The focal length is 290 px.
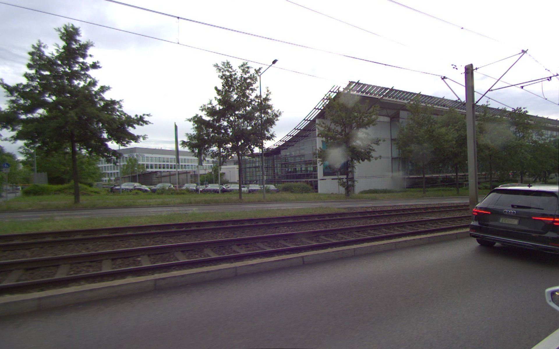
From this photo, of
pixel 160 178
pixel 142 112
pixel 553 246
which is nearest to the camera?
pixel 553 246

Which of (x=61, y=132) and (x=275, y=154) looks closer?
(x=61, y=132)

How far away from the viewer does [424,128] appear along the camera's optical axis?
36.3m

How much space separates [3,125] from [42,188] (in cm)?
1185

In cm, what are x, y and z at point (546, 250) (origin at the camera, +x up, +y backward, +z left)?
(-110, -444, -410)

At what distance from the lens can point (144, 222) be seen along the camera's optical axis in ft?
33.1

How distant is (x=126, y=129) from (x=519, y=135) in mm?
61160

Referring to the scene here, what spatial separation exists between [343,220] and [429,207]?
869cm

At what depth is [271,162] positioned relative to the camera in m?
66.3

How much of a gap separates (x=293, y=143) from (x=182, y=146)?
37446 millimetres

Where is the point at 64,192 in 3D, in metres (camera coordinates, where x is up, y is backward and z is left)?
(-1.47, -27.69, 20.97)

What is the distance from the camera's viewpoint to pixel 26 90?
17358 mm

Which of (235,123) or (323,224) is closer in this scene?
(323,224)

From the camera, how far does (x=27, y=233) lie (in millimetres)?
7749

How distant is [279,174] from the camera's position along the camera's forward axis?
206 feet

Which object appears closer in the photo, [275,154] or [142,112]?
[142,112]

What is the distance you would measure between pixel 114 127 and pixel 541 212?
2290cm

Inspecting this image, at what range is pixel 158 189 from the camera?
3113 centimetres

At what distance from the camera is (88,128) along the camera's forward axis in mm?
18612

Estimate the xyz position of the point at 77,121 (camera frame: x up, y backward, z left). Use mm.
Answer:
(3244, -17436, 12437)

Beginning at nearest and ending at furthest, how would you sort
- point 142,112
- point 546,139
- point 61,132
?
point 61,132 < point 142,112 < point 546,139

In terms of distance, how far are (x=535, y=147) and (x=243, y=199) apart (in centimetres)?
5373

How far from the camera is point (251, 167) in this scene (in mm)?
75877
